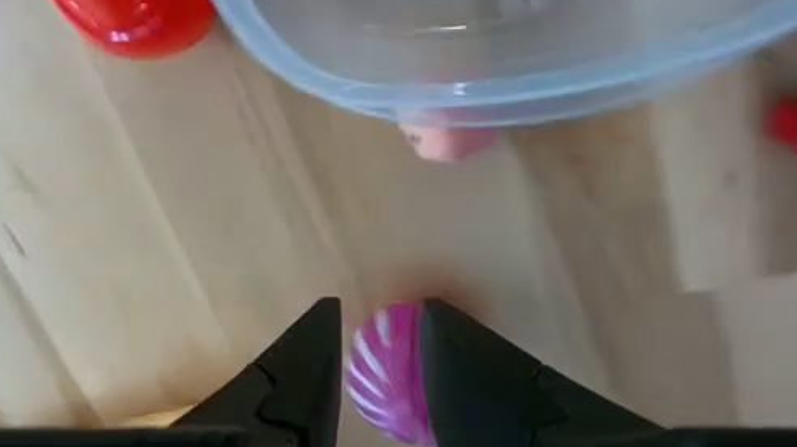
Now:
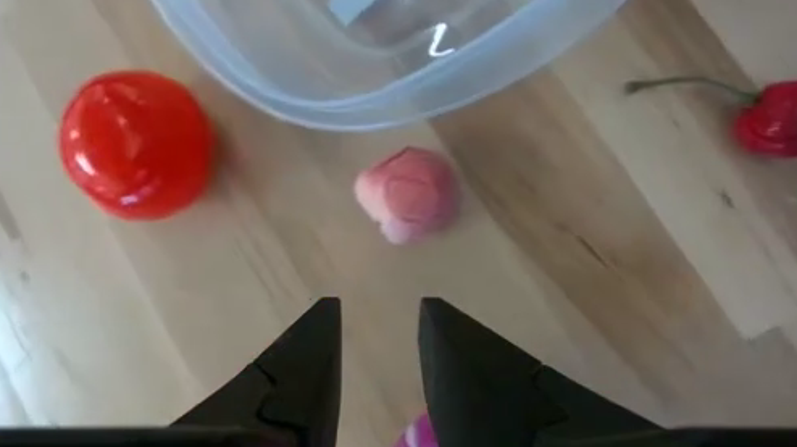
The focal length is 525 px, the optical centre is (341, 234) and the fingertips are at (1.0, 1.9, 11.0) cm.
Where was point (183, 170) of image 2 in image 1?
[186, 15]
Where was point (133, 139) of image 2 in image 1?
out of view
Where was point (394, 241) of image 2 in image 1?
[422, 155]
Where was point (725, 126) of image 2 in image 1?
[766, 108]
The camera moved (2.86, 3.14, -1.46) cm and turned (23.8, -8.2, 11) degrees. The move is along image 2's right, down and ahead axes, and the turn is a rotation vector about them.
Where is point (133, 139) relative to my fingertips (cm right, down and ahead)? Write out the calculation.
In image 1: out of view, so can't triangulate
Estimated depth ≈ 17.4 cm
Right of the camera = (x − centre x) × depth ÷ focal length = (133 − 341) × 17.4 ÷ 525 = -6.9 cm
Down from the camera = (y − centre y) × depth ÷ focal length = (139 − 234) × 17.4 ÷ 525 = -3.1 cm
Offset = (right, down, depth) − fingertips = (-6.9, -3.1, 17.4) − (1.0, 1.9, 11.0) = (-7.9, -5.0, 6.4) cm
If I closed now, would that point be between the fingertips? no
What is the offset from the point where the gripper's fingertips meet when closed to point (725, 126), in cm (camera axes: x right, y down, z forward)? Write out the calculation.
In image 1: (766, 108)
Lens distortion: small
Corrected for the turn = (766, 108) rotated by (-23.8, 8.2, -11) degrees = (867, 233)
Parallax in x = 867 − 725 = 142 px
Pixels from centre = 867 − 341 = 526 px
Depth = (focal length × move right − pixels from centre × move ahead) ÷ parallax = (525 × 2.86 − 526 × (-1.46)) ÷ 142 = (1501.5 − (-767.96)) ÷ 142 = 2269.46 ÷ 142 = 16.0 cm
Right of the camera ≈ 11.9 cm
Down from the camera ≈ -3.3 cm
Offset = (right, down, depth) − fingertips = (11.9, -3.3, 16.0) − (1.0, 1.9, 11.0) = (10.9, -5.2, 5.0) cm
If I closed now, would that point be between the fingertips? no
